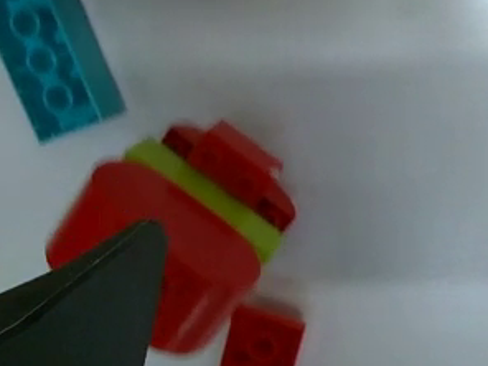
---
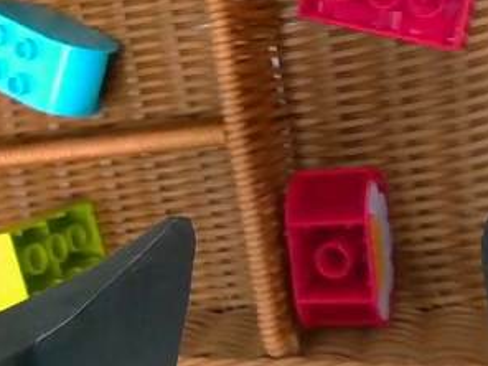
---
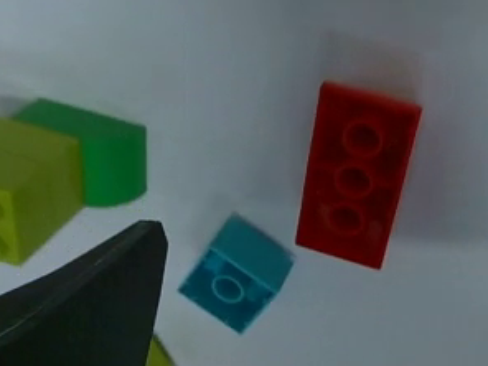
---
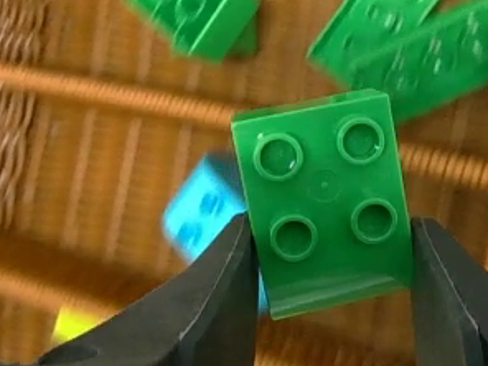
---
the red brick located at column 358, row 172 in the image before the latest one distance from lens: 8.2 in.
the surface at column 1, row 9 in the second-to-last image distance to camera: 10.0 in.
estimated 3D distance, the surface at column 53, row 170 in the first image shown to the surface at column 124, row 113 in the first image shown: 1.8 in.
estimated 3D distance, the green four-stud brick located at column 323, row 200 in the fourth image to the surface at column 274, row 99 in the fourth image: 6.4 in.
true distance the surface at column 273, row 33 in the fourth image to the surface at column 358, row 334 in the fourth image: 5.4 in.
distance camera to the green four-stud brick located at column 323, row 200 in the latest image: 5.4 in.
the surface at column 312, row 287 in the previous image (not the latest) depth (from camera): 10.5 in.
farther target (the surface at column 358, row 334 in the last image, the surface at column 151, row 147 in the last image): The surface at column 151, row 147 in the last image.
